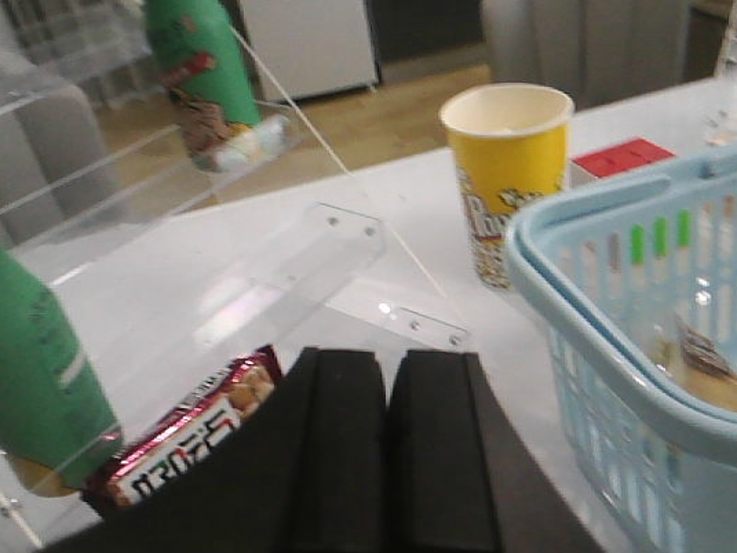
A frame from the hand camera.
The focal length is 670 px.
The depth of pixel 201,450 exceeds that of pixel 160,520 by 13.9 in.
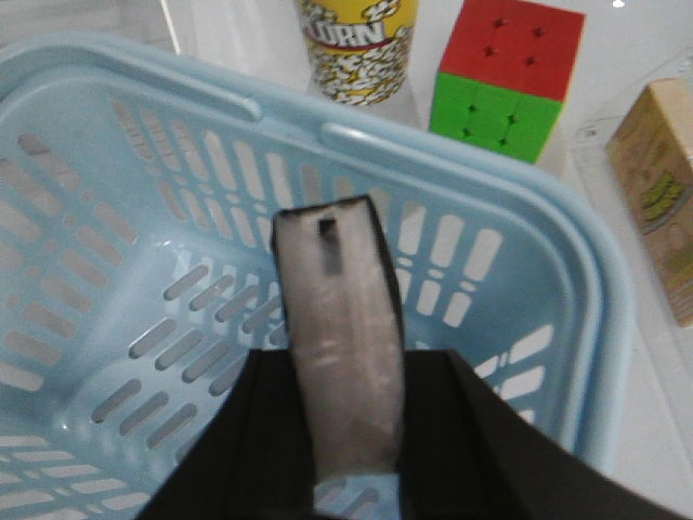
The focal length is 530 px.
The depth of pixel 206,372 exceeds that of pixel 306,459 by 11.4 in.
